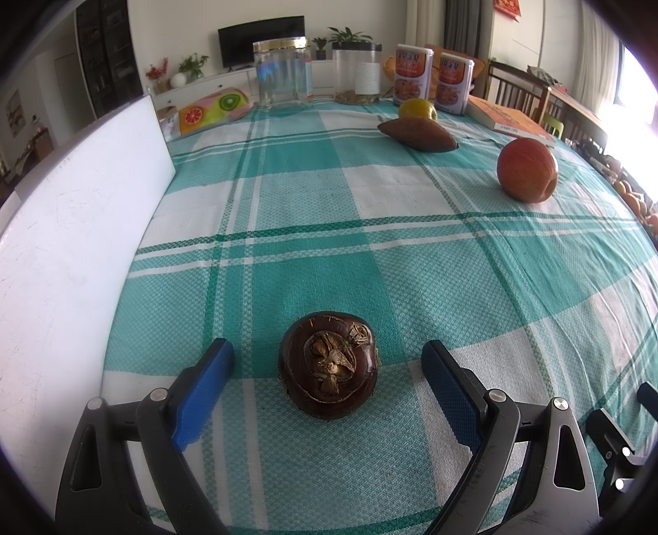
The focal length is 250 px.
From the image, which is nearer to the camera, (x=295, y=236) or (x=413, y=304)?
(x=413, y=304)

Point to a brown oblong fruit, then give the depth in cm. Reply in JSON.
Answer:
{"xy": [418, 134], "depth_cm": 22.7}

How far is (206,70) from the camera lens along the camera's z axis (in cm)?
176.4

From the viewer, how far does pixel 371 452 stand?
8.6cm

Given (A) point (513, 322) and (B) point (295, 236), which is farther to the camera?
(B) point (295, 236)

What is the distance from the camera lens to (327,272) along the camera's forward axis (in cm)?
14.3

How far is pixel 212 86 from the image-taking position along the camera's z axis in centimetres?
182.2

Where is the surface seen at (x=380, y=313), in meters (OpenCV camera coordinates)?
(0.028, 0.021, 0.126)

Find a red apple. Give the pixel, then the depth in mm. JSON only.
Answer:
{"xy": [527, 170], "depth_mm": 158}

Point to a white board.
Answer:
(70, 231)

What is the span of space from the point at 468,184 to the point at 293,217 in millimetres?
166

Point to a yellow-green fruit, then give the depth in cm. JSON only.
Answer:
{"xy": [418, 108], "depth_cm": 24.5}

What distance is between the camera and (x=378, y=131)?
271 millimetres

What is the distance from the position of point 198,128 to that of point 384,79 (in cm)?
32.3

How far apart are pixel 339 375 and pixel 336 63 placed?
1.442 feet

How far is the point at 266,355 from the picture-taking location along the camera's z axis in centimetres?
11.4

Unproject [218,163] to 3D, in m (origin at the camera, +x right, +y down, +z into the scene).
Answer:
(-0.113, -0.115, 0.234)

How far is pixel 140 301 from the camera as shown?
5.19 inches

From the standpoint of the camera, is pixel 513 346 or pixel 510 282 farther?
pixel 510 282

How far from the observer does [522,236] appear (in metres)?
0.161

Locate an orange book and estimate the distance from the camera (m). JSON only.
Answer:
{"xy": [510, 119], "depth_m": 0.325}

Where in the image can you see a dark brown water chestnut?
[328,365]

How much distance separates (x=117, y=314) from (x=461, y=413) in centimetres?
19.7
